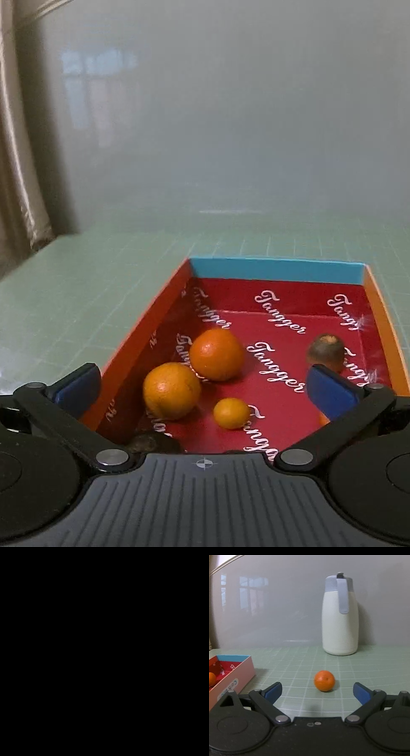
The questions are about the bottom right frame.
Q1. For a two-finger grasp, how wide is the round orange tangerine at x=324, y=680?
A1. 4.3 centimetres.

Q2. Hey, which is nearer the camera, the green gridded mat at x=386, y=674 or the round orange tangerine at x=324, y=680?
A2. The round orange tangerine.

